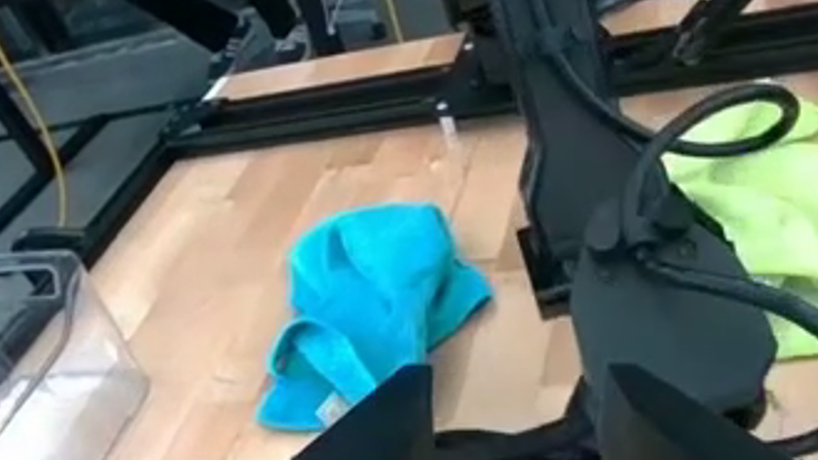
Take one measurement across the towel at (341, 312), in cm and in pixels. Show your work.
Actual size: about 13.9 cm
Edges: (270, 361), (450, 238)
Size in pixels = sqrt((450 - 270)^2 + (361 - 238)^2) = 218 px
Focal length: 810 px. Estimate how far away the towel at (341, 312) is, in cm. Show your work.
Distance from the camera = focal length * actual size / size in pixels = 810 * 13.9 / 218 = 51.6 cm
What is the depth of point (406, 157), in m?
0.705
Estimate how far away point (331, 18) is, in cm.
263.9
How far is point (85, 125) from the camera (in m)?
3.553
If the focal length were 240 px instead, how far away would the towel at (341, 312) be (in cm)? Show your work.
Distance from the camera = focal length * actual size / size in pixels = 240 * 13.9 / 218 = 15.3 cm
